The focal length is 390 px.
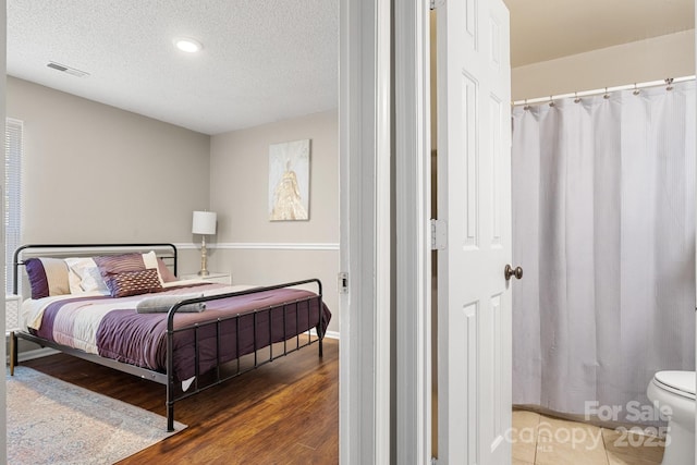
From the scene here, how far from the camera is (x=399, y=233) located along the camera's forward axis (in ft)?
4.08

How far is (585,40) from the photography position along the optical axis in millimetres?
2465

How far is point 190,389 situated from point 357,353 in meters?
2.15

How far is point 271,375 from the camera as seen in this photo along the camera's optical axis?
3188mm

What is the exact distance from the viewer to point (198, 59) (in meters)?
3.07

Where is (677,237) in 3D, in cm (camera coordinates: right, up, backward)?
(177, -3, -209)

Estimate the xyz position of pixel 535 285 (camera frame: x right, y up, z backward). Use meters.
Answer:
(1.17, -0.33, -2.43)

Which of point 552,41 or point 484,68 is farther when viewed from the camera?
point 552,41

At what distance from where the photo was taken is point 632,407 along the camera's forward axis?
2174mm

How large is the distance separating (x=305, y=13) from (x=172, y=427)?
2625 mm

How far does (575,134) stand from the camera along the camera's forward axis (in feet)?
7.70

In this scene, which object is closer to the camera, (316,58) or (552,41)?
(552,41)

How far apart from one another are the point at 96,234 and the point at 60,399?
1.86 metres

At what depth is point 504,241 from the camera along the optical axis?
1.76 metres

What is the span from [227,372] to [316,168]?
7.82ft

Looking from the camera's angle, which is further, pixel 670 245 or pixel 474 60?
pixel 670 245

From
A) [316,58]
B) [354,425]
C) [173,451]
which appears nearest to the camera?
[354,425]

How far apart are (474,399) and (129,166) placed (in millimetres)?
4300

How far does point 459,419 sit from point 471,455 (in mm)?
201

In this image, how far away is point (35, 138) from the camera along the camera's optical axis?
3.51 metres

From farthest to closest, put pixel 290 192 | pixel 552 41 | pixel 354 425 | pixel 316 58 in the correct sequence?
pixel 290 192, pixel 316 58, pixel 552 41, pixel 354 425

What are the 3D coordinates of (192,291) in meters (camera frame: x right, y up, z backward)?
(-1.45, -0.55, -3.61)

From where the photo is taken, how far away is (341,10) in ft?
3.85
